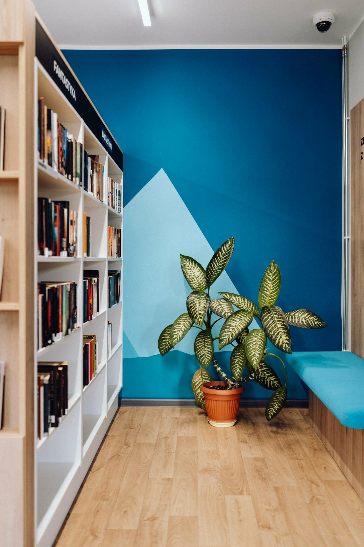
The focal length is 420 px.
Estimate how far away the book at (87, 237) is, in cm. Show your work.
Edge pixels: (85, 212), (85, 256)
Physical size ≈ 26.3 cm
Size in the image = 256 - 212 = 44 px
Depth = focal length * physical size / size in the image = 420 * 26.3 / 44 = 251.0 cm
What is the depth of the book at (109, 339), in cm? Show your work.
Edge pixels: (108, 321), (108, 357)
Physical size ≈ 27.4 cm
Size in the image = 357 - 321 = 36 px
Depth = focal length * physical size / size in the image = 420 * 27.4 / 36 = 319.7 cm
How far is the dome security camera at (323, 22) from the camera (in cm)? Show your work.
Edge pixels: (312, 20), (334, 20)
Physical size ≈ 16.3 cm
Size in the image = 334 - 312 = 22 px
Depth = focal length * physical size / size in the image = 420 * 16.3 / 22 = 311.2 cm
